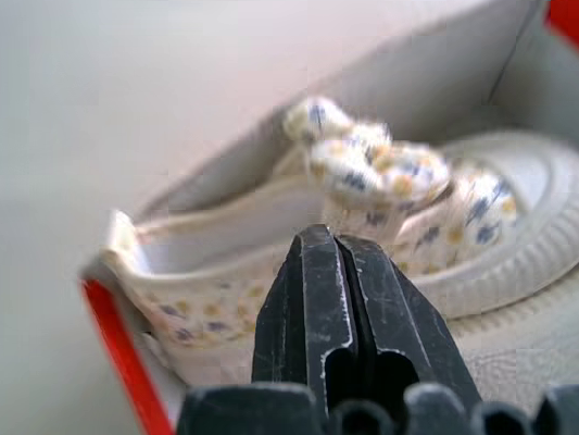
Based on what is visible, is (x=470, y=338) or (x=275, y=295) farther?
(x=470, y=338)

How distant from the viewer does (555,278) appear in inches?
5.30

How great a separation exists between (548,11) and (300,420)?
0.170 meters

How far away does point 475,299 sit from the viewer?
0.134 meters

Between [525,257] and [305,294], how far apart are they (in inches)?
3.61

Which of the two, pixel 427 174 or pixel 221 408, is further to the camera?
pixel 427 174

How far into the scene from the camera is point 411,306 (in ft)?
0.227

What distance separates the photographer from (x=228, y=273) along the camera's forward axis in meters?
0.132

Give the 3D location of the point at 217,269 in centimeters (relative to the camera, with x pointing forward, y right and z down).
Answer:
(13.4, -2.2, 1.6)

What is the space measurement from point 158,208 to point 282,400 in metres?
0.100

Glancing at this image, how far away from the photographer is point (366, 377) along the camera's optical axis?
0.061 metres

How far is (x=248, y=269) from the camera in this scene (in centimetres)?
13.1

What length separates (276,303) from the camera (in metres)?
0.071

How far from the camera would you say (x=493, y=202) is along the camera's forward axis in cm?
13.2

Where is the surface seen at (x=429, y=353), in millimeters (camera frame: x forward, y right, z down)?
(61, 20, 20)

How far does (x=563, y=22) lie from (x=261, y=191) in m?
0.124

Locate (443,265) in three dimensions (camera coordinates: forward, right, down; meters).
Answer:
(0.133, 0.049, 0.015)

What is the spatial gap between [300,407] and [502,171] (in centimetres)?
11.8

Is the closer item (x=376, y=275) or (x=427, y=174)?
(x=376, y=275)

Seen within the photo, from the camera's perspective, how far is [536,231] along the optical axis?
5.08 inches

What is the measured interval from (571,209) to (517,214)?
0.66 inches
